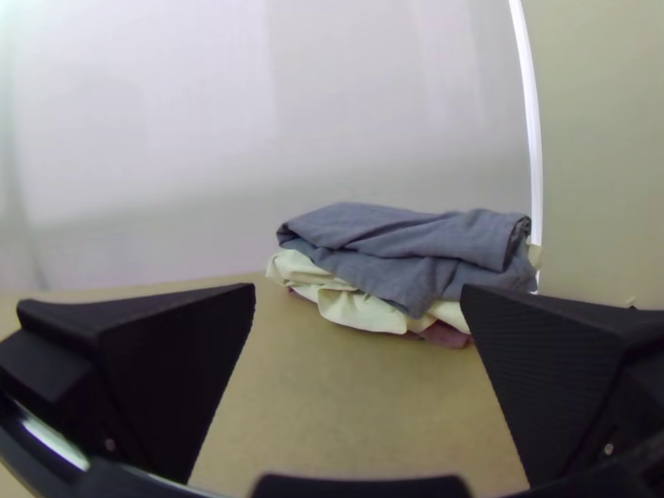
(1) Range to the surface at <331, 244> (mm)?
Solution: 372
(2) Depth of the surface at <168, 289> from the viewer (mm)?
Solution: 536
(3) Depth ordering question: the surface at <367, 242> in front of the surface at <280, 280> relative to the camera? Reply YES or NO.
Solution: YES
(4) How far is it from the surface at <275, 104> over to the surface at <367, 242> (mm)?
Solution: 371
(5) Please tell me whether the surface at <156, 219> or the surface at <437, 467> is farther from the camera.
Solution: surface at <156, 219>
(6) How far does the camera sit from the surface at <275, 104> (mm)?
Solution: 564
